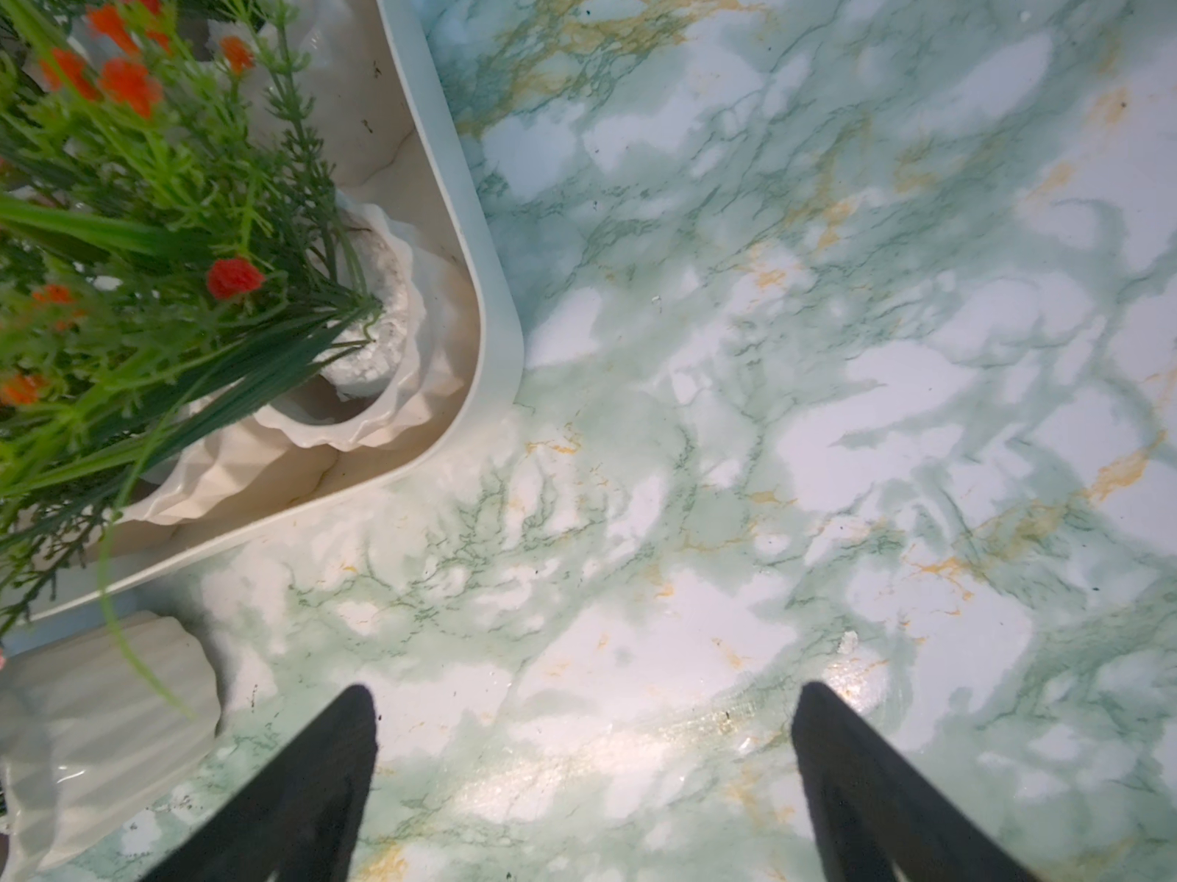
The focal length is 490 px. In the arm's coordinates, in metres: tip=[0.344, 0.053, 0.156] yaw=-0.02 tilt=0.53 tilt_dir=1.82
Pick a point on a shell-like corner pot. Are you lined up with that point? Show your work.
Shell-like corner pot: at (90, 742)
Going straight down, the gripper lands at: (621, 560)
Offset right in the picture ≈ -0.218 m
Offset up in the picture ≈ -0.066 m
Picture right, in the arm's axes = (cos(yaw), sin(yaw)) = (cos(-0.02), sin(-0.02)) = (1.000, -0.020)
Picture up, in the arm's axes = (-sin(yaw), cos(yaw)) = (0.020, 1.000)
Move = offset right · picture right + offset up · picture up = -0.218 · (1.000, -0.020) + (-0.066) · (0.020, 1.000) = (-0.219, -0.062) m
Target = tip + move = (0.344, 0.053) + (-0.219, -0.062) = (0.125, -0.009) m
Length of the move = √((-0.219)² + (-0.062)²) = 0.228 m
Lined up (within 0.02 m)? 0.228 ≥ 0.02, so no
